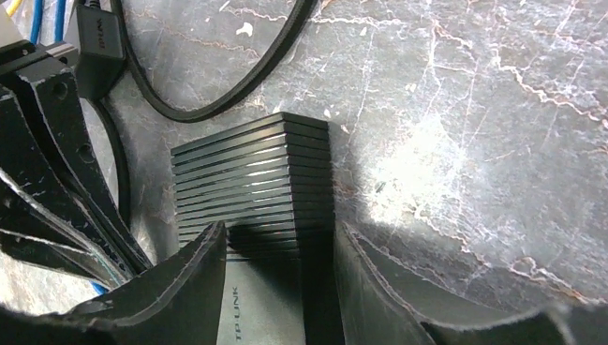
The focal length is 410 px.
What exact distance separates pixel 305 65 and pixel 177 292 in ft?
0.378

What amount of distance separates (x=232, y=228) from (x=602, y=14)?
0.131m

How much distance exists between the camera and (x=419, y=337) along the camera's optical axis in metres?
0.057

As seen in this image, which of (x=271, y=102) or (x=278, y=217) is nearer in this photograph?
(x=278, y=217)

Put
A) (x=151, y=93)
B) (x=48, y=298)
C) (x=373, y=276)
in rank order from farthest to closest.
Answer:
1. (x=48, y=298)
2. (x=151, y=93)
3. (x=373, y=276)

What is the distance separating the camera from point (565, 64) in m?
0.116

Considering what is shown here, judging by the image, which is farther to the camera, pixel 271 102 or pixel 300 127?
pixel 271 102

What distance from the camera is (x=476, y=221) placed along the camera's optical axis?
12.7 centimetres

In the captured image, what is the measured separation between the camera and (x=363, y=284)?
94 mm

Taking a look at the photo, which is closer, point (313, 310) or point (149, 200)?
point (313, 310)

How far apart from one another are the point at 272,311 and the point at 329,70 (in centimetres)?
9.5

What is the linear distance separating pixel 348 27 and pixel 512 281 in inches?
4.17

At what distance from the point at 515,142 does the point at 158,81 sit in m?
0.190

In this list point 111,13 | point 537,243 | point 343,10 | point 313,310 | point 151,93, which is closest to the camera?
point 537,243

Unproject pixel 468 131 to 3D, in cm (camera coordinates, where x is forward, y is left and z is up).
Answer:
(13.0, -5.2, 1.3)

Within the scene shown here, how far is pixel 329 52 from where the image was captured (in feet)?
0.536

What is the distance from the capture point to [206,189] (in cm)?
16.1

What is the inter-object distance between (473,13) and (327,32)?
56mm

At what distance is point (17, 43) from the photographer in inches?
6.82

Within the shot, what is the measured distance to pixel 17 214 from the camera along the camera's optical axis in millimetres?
189

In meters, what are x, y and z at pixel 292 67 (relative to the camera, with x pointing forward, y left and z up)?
(0.174, 0.005, 0.044)

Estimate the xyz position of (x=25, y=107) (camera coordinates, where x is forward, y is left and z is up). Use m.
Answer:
(0.169, 0.120, 0.028)

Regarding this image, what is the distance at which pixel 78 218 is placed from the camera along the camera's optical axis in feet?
0.603
